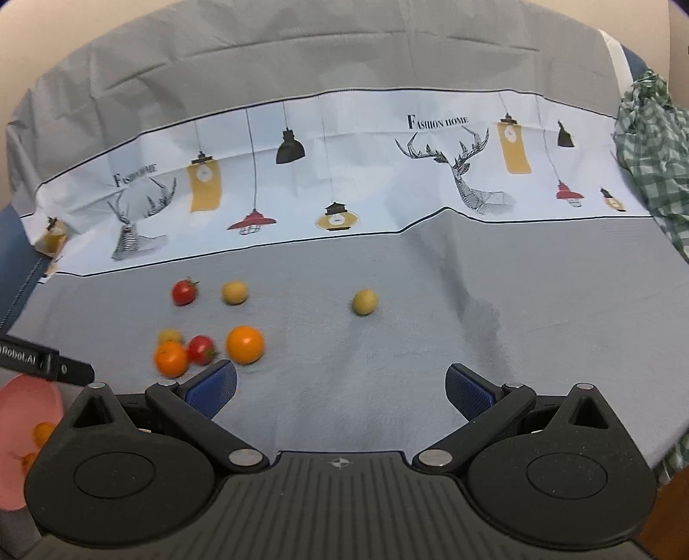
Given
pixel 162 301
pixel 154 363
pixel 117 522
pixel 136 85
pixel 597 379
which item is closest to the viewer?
pixel 117 522

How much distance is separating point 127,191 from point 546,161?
0.86m

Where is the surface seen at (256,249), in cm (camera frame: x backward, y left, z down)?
(-44.7, 12.3, -5.8)

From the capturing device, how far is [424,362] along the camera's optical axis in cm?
29.2

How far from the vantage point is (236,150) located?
0.53 meters

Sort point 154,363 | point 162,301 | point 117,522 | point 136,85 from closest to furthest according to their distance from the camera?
point 117,522, point 154,363, point 162,301, point 136,85

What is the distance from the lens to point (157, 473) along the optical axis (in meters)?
0.05

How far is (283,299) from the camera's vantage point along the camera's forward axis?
1.219 feet

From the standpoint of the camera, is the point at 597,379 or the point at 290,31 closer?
the point at 597,379

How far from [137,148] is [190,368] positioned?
463 millimetres

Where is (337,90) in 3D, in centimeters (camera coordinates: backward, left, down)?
(-51.5, 0.8, -36.9)

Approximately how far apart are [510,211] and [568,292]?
19.5 cm

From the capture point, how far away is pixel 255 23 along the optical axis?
1.407 ft

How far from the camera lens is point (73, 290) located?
1.353 ft

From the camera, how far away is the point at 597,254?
1.273 ft

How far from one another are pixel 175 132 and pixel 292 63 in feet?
0.82

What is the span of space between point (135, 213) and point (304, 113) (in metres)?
0.38

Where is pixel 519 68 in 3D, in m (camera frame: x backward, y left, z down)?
(-0.506, -0.392, -0.490)

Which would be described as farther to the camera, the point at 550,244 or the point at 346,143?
the point at 346,143

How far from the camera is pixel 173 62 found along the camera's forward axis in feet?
1.39

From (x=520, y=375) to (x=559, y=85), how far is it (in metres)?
0.71

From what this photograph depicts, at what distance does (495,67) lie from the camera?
1.664 feet

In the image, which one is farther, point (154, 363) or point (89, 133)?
point (89, 133)
